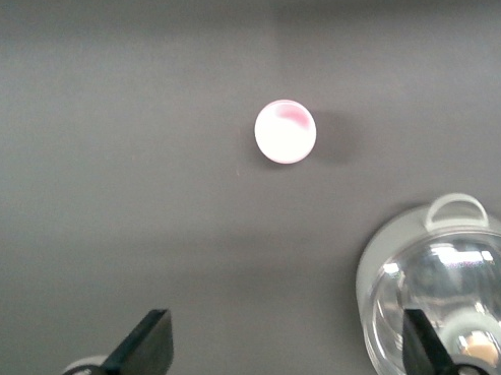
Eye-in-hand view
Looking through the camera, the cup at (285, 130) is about fifty-five centimetres away.
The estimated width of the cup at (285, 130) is eight centimetres.
